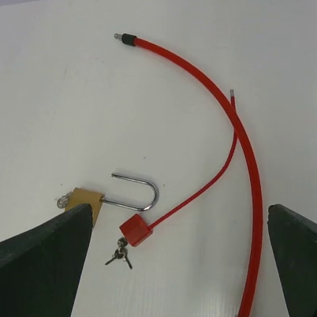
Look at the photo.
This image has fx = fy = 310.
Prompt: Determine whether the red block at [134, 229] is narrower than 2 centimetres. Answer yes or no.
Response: No

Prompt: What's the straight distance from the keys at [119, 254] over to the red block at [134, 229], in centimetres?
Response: 4.3 centimetres

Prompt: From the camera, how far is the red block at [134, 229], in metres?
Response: 0.410 metres

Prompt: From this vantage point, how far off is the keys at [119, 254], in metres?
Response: 0.420 metres

